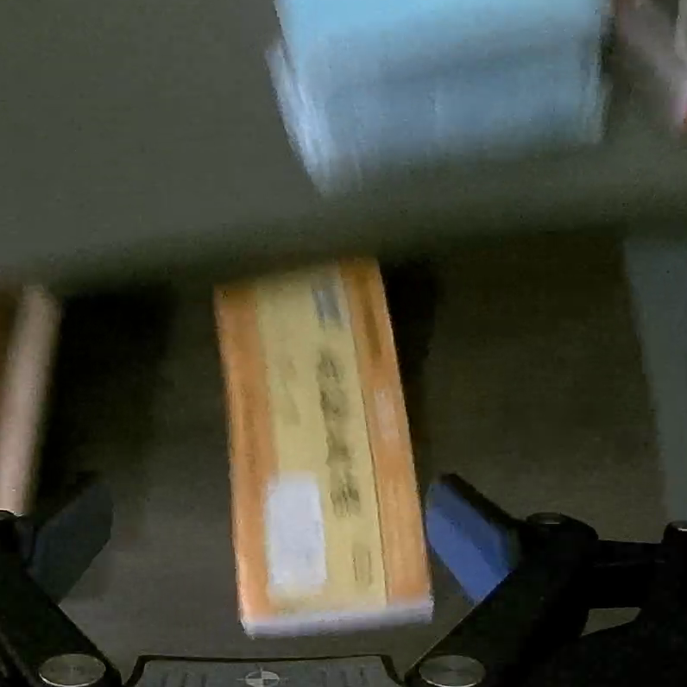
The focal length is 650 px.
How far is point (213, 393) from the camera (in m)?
0.309
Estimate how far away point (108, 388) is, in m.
0.329
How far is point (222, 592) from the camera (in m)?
0.262
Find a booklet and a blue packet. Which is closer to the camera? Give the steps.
Booklet: pixel (320, 449), depth ≈ 27.4 cm
Blue packet: pixel (428, 19), depth ≈ 14.9 cm
Depths: 14.9 < 27.4
Closer: blue packet
